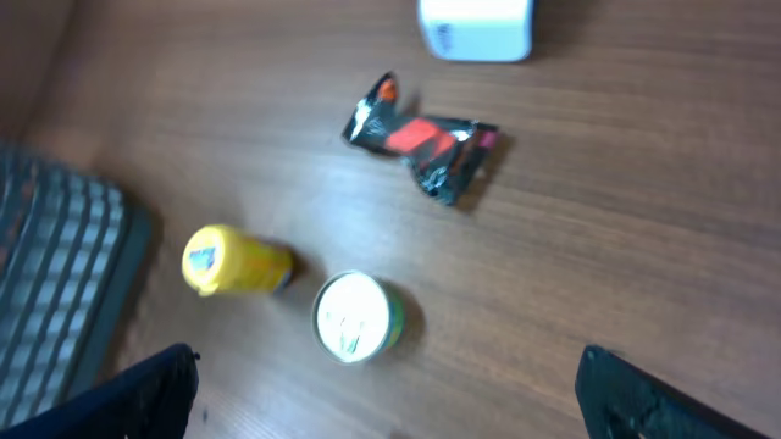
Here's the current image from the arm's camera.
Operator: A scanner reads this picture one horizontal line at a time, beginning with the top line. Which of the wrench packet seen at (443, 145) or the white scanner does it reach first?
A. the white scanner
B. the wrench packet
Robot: A
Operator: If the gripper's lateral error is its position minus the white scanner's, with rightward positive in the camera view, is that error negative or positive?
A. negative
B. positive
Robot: A
